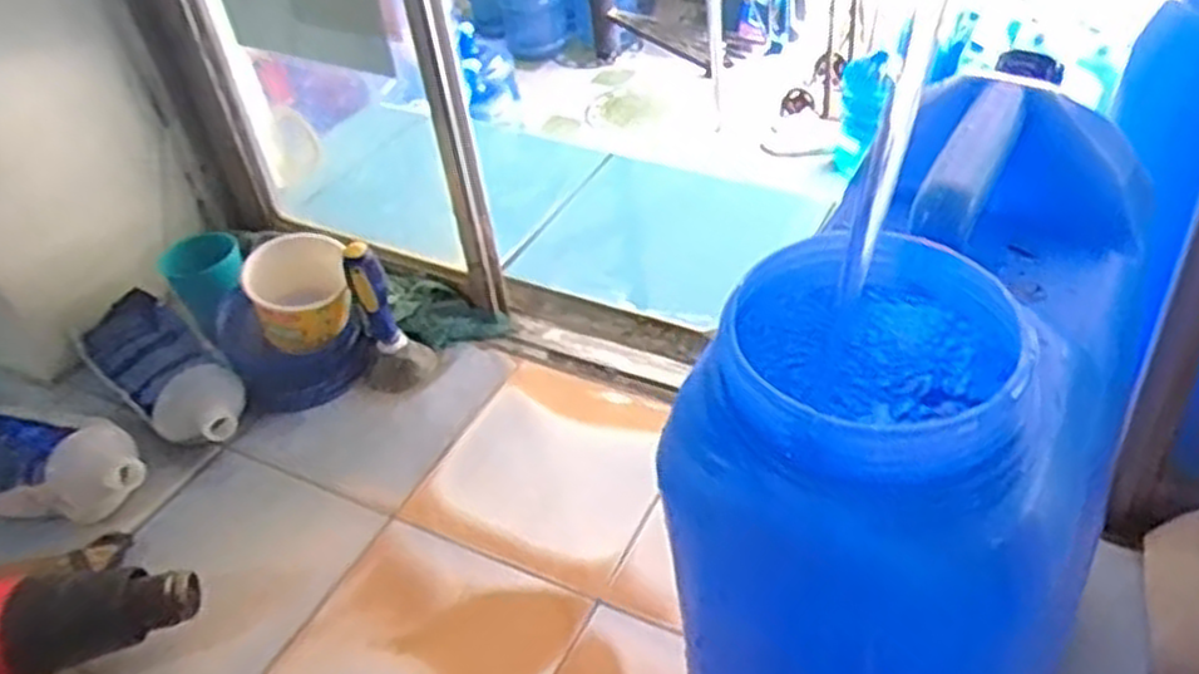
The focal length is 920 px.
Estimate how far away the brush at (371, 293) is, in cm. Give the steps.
Edges: (344, 248), (426, 382)
True span parallel to the image plane ~ 15.0 cm
Span in pixels = sqrt((426 - 344)**2 + (382 - 248)**2) = 157 px
Distance = focal length * true span / span in pixels = 920 * 15.0 / 157 = 87.9 cm
